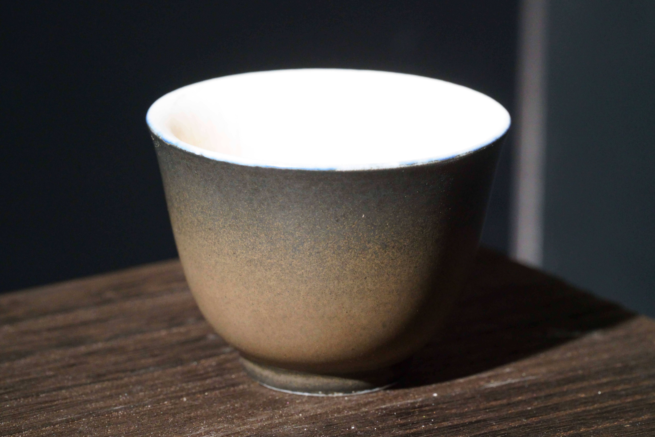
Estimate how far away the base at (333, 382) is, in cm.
55.2
